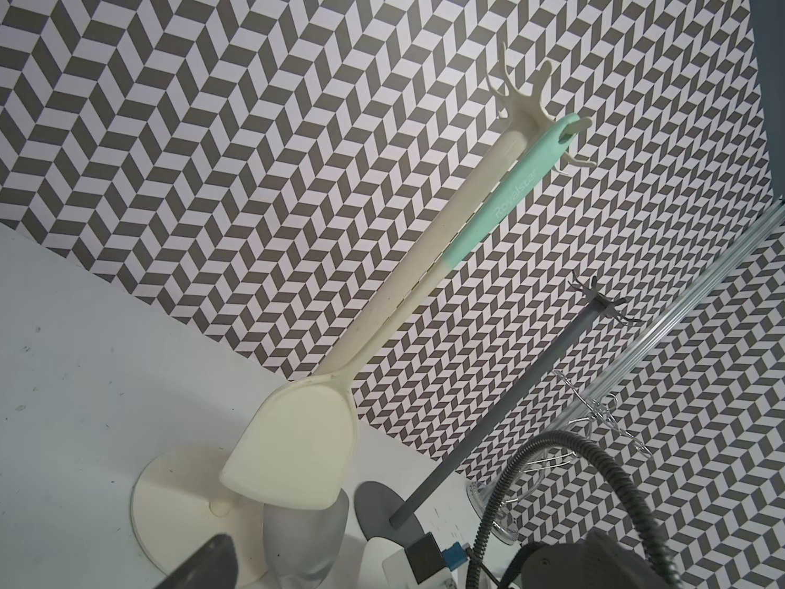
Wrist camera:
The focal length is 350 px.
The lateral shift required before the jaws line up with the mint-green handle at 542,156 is nine centimetres right.
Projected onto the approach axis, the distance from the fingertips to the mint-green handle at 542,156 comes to nineteen centimetres.
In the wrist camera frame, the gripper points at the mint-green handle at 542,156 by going up.
